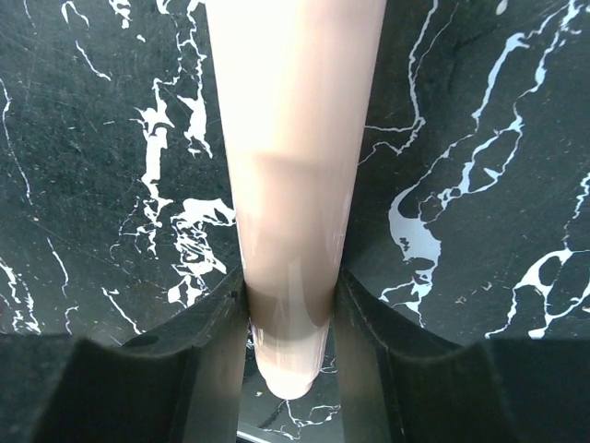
Estimate how far the surface at 407,85 lies from the pink microphone near 293,138 in the physical scene. 40 mm
Compute the depth of the pink microphone near 293,138 in camera coordinates. 81 mm
Tell me how far into the scene the surface at 147,103 sits, measured from the camera. 121 mm
From the surface at 566,101, how far is the surface at 506,209? 36 mm
